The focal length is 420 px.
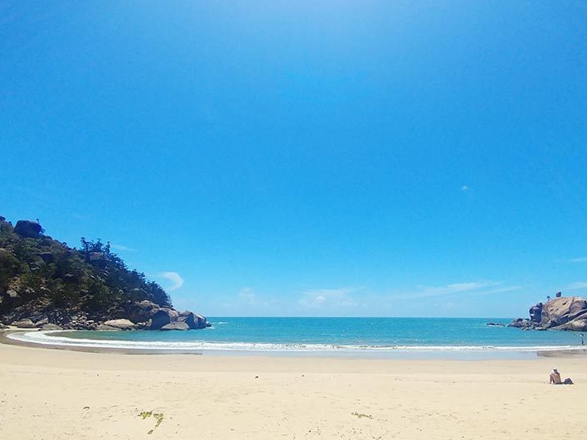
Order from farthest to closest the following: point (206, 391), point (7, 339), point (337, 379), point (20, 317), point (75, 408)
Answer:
point (20, 317) > point (7, 339) > point (337, 379) > point (206, 391) > point (75, 408)

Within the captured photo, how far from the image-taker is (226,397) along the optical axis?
45.9 ft

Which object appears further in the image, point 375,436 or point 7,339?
point 7,339

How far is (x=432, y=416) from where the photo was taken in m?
11.3

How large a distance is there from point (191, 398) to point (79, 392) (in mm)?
3962

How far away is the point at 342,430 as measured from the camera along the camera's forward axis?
1001cm

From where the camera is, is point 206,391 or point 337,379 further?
point 337,379

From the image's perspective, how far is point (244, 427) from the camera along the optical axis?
10.3 metres

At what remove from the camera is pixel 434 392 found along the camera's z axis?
48.9 feet

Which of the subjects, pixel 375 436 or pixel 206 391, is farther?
pixel 206 391

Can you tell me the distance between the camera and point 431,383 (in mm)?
17059

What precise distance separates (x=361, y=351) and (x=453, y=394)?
2198cm

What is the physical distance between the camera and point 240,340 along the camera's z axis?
55.8 metres

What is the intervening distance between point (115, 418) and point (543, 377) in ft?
59.9

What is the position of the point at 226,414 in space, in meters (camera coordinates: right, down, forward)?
(-1.78, 5.36, 11.59)

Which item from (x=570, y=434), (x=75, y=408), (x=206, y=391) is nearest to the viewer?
(x=570, y=434)

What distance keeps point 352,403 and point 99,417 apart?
7.19 meters

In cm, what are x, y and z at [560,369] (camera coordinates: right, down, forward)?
(1474, 830, 2177)

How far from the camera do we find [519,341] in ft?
176

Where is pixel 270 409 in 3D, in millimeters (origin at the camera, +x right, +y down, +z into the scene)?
(-616, 5527, 12149)

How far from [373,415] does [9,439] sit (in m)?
8.48

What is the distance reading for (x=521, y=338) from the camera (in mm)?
62041

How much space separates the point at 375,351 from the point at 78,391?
26.4 metres
